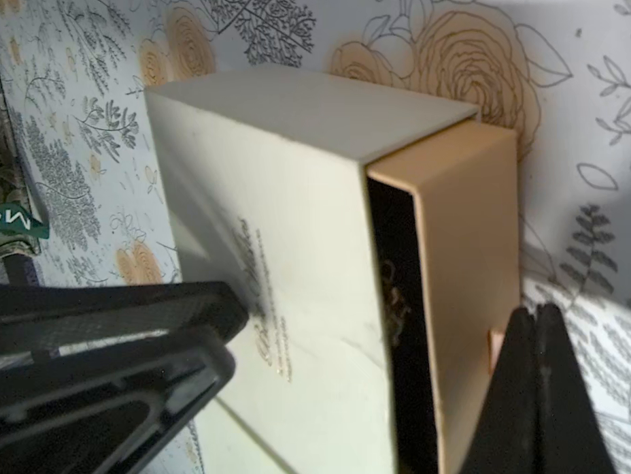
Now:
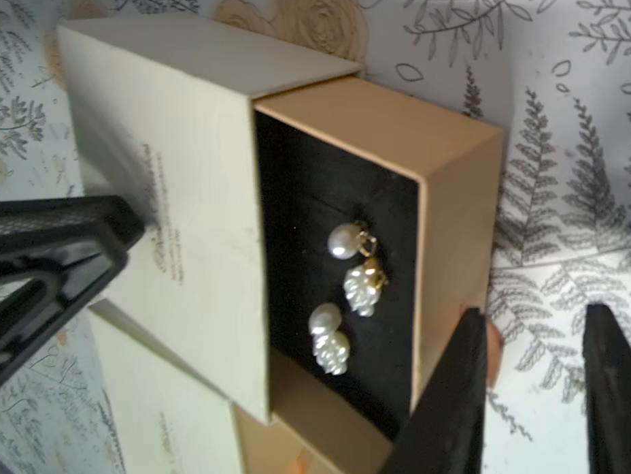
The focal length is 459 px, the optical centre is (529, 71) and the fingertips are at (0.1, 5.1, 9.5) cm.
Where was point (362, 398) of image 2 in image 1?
out of view
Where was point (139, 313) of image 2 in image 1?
[244, 410]
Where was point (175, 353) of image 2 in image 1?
[285, 461]
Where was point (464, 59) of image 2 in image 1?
out of view
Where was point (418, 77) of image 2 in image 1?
[610, 187]
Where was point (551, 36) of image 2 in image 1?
out of view
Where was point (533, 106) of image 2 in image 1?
out of view
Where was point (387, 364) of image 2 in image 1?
out of view
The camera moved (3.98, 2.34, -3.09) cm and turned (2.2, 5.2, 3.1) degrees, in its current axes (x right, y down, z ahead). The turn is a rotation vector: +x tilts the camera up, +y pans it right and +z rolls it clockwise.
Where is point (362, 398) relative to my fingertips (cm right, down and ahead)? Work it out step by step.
Match in image 1: out of view, so can't triangulate
Depth ≈ 13.3 cm
Right of the camera ≈ -4.9 cm
Down from the camera ≈ 8.8 cm
From the fingertips = (right, down, depth) - fingertips = (-4.9, 8.8, 13.3) - (0.1, 5.1, 9.5) = (-5.0, 3.7, 3.8) cm
Between the fingers? no
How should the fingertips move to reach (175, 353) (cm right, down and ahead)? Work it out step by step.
Match in image 1: (285, 461)
Lens distortion: small
With the camera's turn undone = (285, 461) rotated by (-2.2, -5.2, -3.1) degrees = (243, 530)
Disparity in y = 530 - 353 = 177 px
Pixels from centre = 530 - 71 = 459 px
Depth = (focal length × move down - pixels from centre × move ahead) / disparity = (459 × 2.34 - 459 × (-3.09)) / 177 = (1074.06 - (-1418.31)) / 177 = 2492.37 / 177 = 14.1 cm
Right of the camera ≈ -11.0 cm
Down from the camera ≈ 8.1 cm
From the fingertips = (right, down, depth) - fingertips = (-11.0, 8.1, 14.1) - (0.1, 5.1, 9.5) = (-11.1, 3.0, 4.6) cm
Between the fingers? no
